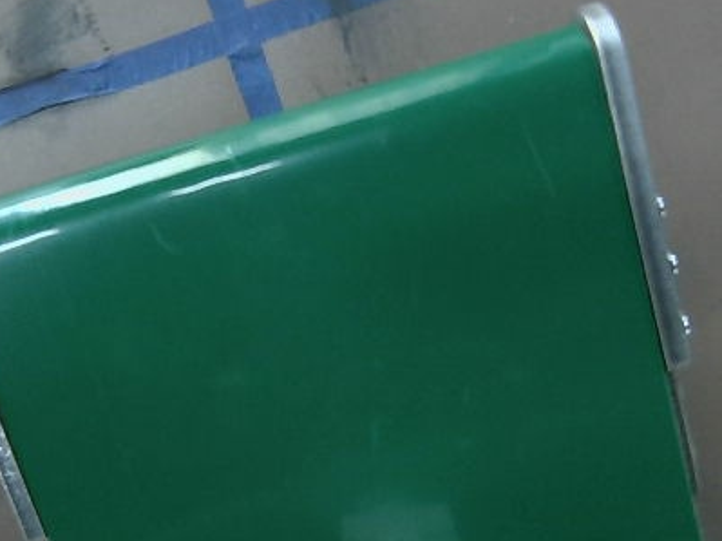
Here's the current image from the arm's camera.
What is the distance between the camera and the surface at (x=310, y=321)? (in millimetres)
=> 186 mm
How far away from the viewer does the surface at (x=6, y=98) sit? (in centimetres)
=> 24.9 cm
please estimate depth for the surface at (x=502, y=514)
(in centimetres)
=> 19.2 cm
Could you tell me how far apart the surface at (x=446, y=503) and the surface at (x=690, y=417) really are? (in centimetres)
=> 11.3 cm
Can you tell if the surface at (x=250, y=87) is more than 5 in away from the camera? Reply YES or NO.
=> YES
